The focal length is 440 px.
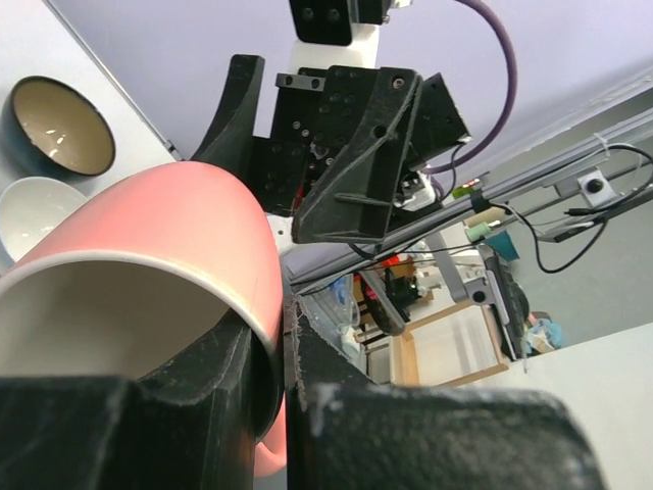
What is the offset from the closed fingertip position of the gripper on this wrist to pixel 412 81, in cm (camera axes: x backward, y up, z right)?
(-10.3, 11.0, 6.5)

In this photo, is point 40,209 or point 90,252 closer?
point 90,252

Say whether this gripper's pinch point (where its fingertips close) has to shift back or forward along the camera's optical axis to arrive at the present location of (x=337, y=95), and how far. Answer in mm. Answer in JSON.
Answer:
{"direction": "forward", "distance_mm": 132}

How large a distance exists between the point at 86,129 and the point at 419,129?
0.41 metres

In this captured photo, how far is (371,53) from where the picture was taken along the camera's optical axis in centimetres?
29.2

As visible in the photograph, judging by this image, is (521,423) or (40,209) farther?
(40,209)

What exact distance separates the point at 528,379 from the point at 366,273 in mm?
1645

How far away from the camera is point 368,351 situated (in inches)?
127.06

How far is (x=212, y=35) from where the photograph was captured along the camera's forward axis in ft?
2.31

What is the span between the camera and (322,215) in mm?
226

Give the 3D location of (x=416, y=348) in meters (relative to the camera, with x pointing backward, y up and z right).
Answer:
(-3.099, -0.716, 0.617)

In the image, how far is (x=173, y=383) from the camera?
0.07 metres

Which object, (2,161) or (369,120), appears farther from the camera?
(2,161)

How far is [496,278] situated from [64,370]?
623 mm

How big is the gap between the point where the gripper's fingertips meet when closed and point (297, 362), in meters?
0.07

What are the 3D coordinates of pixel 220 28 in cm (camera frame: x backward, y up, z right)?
(-69.8, 34.9, -17.0)

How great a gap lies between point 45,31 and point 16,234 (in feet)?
1.16

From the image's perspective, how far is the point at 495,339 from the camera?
9.070ft

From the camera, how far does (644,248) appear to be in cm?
289.8

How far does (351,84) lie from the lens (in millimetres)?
276

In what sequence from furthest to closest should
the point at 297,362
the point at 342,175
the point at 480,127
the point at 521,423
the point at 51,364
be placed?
the point at 480,127, the point at 342,175, the point at 51,364, the point at 297,362, the point at 521,423

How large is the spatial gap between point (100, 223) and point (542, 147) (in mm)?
892

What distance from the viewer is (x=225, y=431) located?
0.199 feet

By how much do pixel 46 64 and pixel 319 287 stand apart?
64.8cm

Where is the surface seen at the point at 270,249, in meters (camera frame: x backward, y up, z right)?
(-0.146, -0.002, -0.019)

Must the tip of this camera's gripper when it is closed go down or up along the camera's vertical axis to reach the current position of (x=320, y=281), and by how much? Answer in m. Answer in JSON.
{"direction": "down", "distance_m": 0.057}

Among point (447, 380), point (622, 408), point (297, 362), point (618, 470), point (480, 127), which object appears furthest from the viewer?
point (447, 380)
